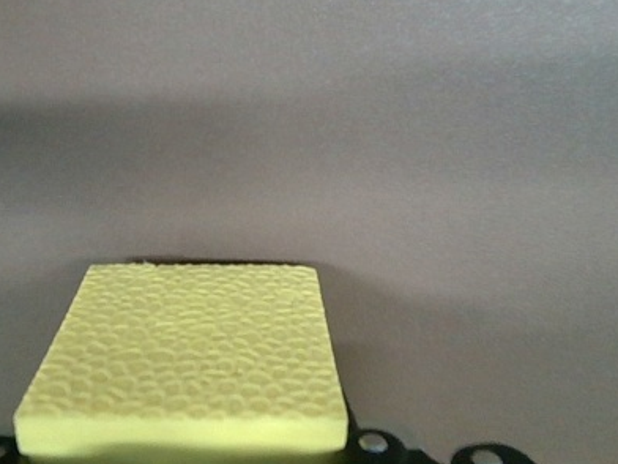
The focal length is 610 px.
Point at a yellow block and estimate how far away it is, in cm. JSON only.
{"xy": [182, 411], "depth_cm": 10.7}
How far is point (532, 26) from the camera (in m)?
0.149
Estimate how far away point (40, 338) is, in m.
0.186
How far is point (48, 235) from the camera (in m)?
0.178
